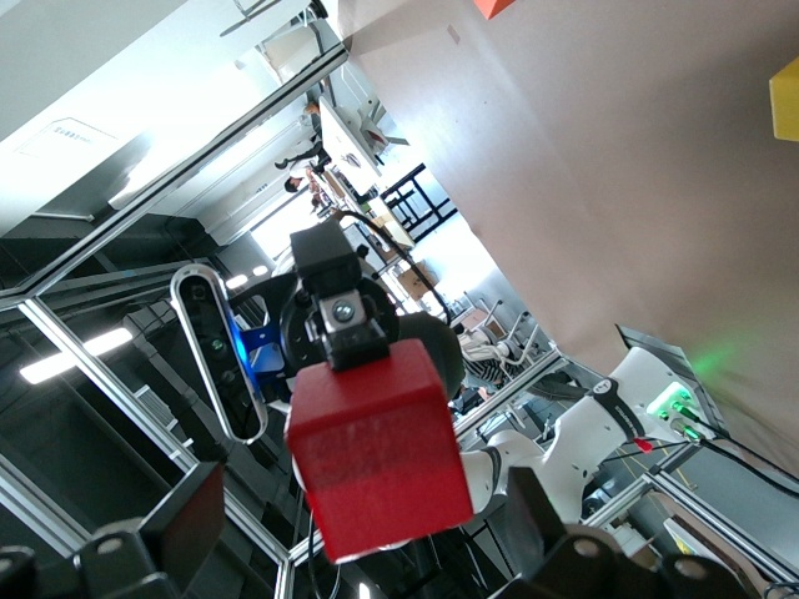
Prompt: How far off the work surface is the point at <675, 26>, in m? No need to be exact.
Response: around 0.00 meters

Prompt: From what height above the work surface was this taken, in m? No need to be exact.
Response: around 0.35 meters

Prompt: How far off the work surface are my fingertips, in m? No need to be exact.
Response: around 0.39 meters

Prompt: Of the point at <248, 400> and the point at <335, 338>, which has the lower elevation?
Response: the point at <335, 338>

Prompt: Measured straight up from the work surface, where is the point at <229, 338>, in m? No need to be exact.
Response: around 0.44 meters

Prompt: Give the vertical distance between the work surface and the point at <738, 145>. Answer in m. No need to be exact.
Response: around 0.00 meters

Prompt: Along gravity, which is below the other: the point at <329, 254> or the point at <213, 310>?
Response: the point at <329, 254>

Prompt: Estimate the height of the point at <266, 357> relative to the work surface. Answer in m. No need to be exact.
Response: around 0.43 meters

